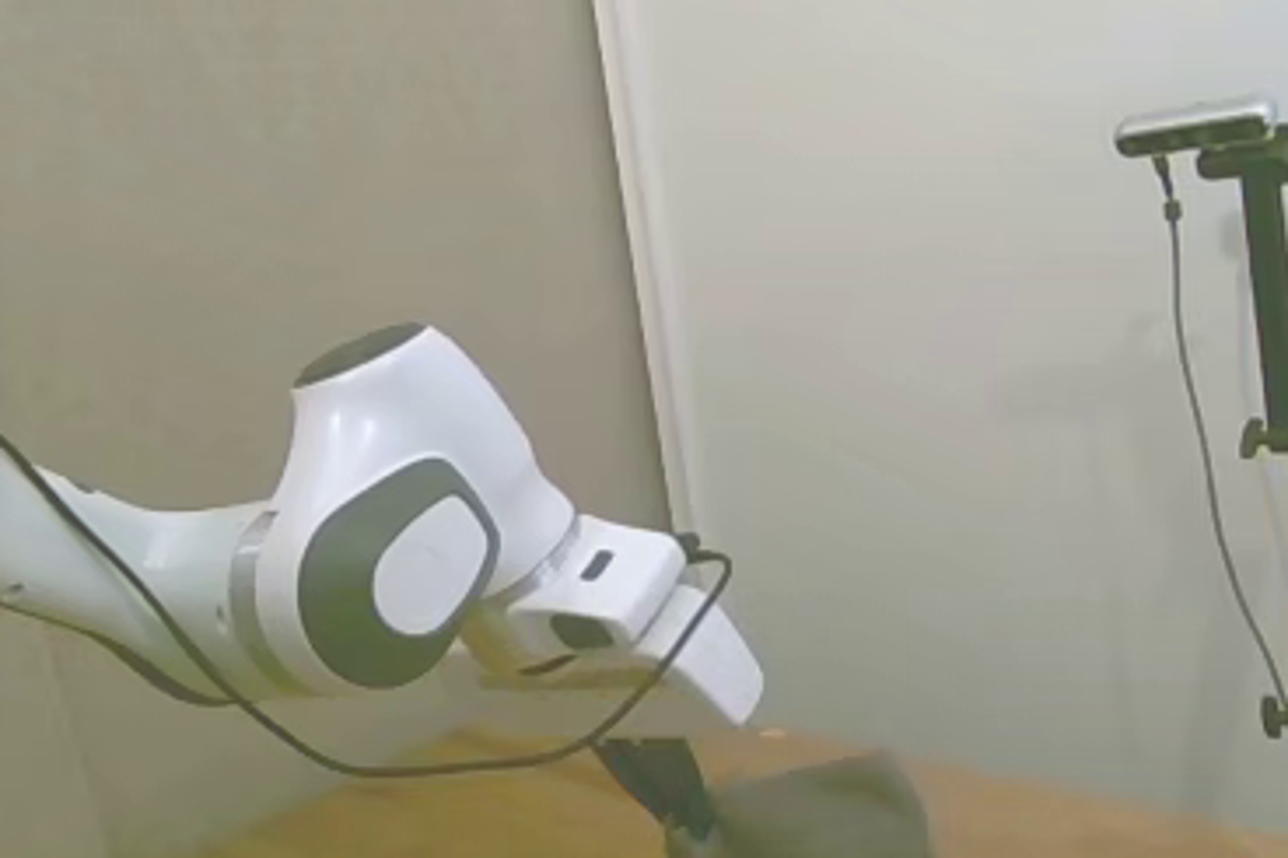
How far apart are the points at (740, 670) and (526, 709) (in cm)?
14.5
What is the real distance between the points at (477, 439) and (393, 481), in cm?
5.6
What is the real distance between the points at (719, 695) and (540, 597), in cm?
10.3
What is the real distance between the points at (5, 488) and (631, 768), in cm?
36.0
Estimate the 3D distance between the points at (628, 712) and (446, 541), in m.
0.170
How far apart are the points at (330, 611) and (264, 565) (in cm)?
4.1
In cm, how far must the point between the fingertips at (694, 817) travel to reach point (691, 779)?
3.4
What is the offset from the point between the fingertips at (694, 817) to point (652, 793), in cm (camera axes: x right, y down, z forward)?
-2.3, -1.9, -2.2
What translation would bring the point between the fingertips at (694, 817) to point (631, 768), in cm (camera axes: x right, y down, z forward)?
-3.5, -3.5, -3.1
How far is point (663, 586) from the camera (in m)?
0.683
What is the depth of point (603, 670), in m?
0.725
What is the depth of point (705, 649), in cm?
69.1
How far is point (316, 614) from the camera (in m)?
0.578
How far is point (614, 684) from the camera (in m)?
0.725
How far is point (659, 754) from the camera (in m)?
0.770
